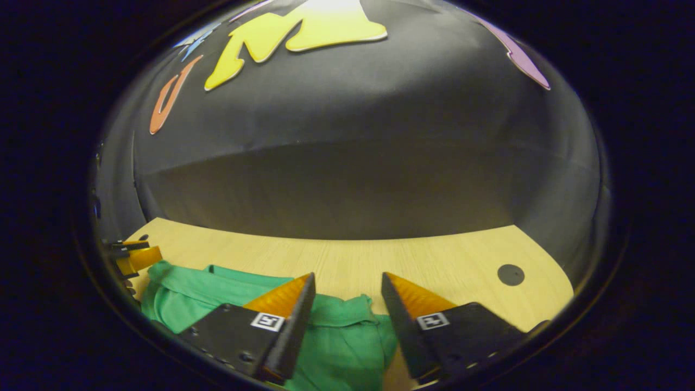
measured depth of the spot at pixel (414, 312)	75 mm
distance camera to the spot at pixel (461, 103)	150 mm
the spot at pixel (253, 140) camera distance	198 mm
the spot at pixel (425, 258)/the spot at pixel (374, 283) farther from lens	The spot at pixel (425, 258)
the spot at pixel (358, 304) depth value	156 mm
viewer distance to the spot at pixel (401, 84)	151 mm
